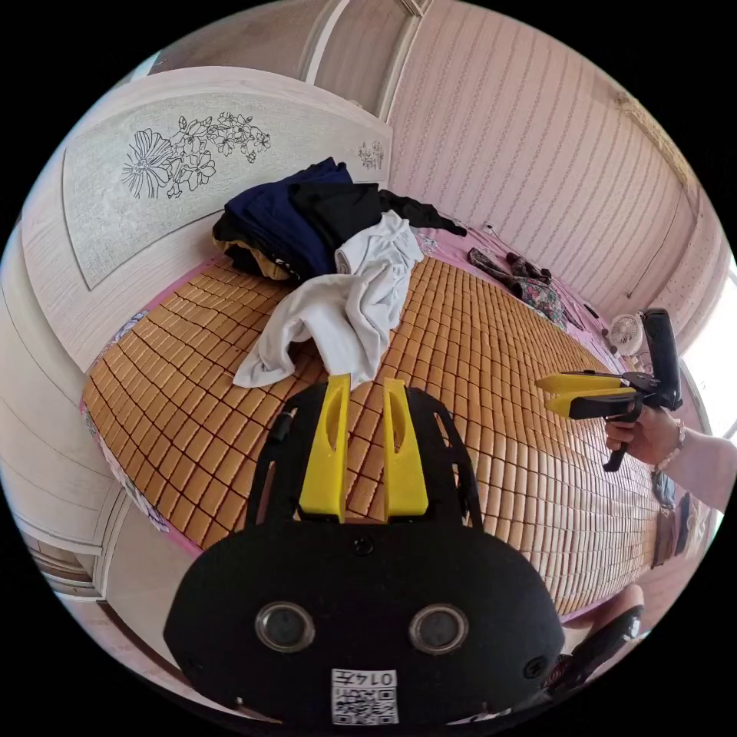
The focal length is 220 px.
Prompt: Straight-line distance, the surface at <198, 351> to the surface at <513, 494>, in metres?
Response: Looks like 0.474 metres.

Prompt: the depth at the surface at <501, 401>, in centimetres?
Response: It's roughly 30.8 centimetres from the lens.

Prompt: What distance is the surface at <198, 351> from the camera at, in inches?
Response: Somewhere near 9.9 inches.

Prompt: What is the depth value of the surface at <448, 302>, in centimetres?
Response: Roughly 43.2 centimetres from the viewpoint.

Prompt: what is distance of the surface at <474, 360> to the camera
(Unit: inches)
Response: The surface at <474, 360> sits about 13.6 inches away.

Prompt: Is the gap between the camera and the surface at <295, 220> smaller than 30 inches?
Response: yes

